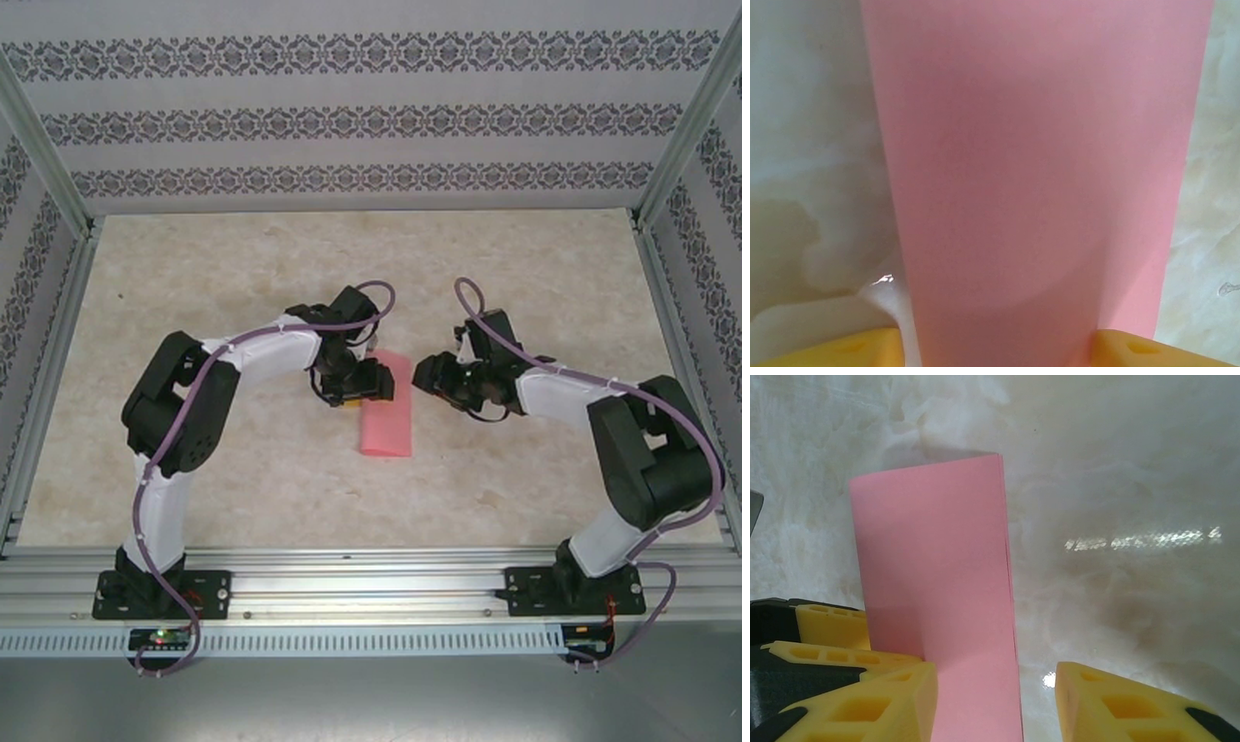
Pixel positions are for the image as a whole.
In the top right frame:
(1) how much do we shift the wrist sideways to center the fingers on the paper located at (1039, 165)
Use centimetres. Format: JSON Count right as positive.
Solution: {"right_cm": 0.9}
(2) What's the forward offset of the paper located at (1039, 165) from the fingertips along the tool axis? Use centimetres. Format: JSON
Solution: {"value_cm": 1.0}
